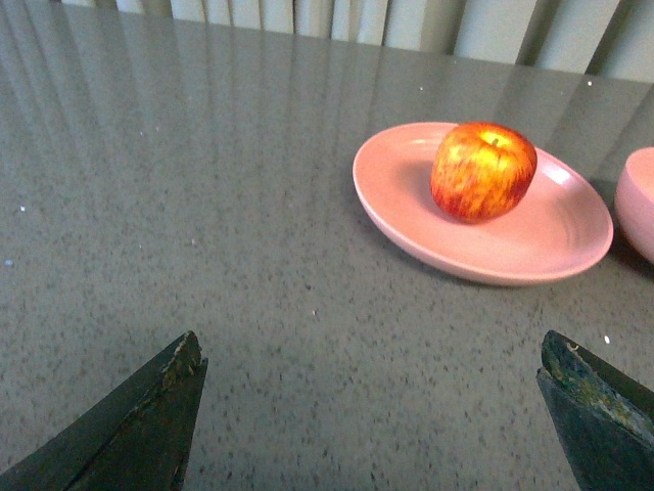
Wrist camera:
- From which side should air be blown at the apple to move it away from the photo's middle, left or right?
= left
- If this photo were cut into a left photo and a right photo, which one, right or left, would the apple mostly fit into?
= right
